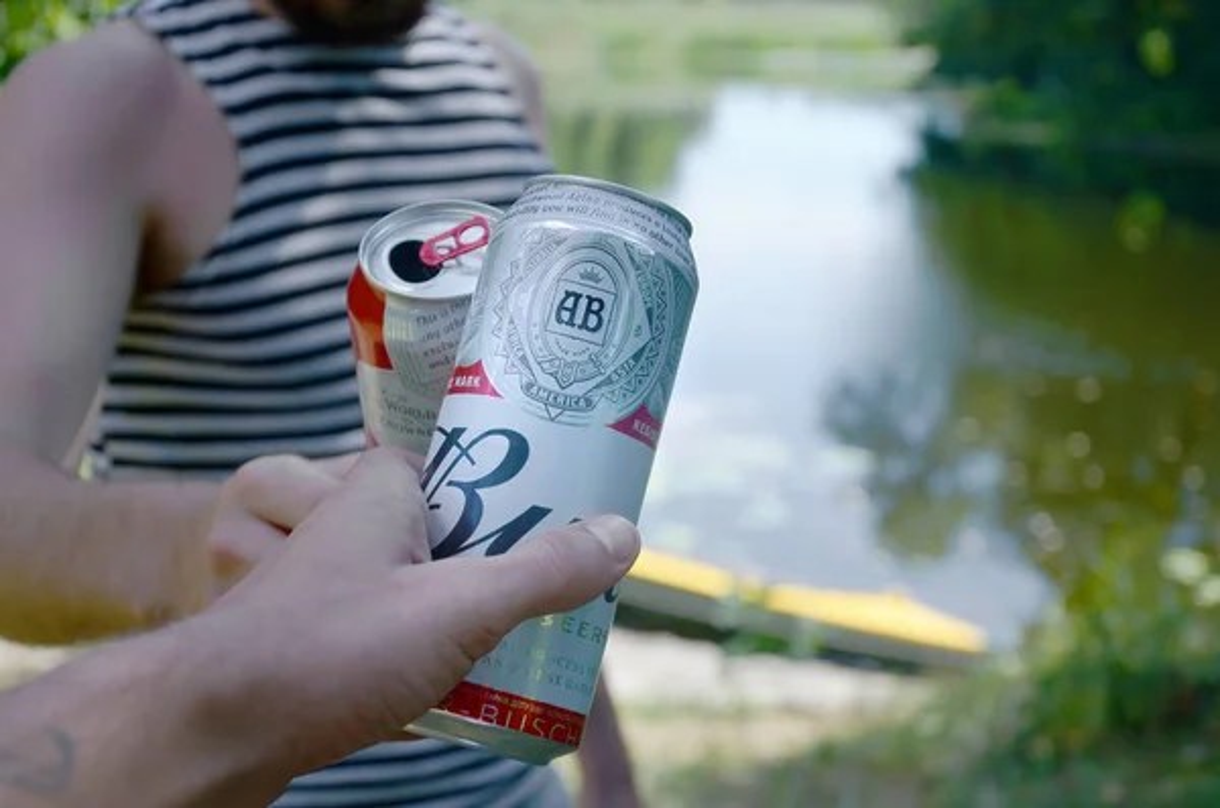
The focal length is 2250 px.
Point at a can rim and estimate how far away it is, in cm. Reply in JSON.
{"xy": [617, 190], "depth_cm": 72.8}
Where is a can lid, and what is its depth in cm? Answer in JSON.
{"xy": [419, 253], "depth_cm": 75.9}
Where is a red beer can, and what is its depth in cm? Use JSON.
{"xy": [413, 314], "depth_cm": 73.5}
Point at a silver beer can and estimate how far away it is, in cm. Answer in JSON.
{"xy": [554, 432], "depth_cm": 69.4}
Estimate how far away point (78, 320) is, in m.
0.838
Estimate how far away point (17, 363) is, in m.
0.829
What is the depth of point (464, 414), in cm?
69.9
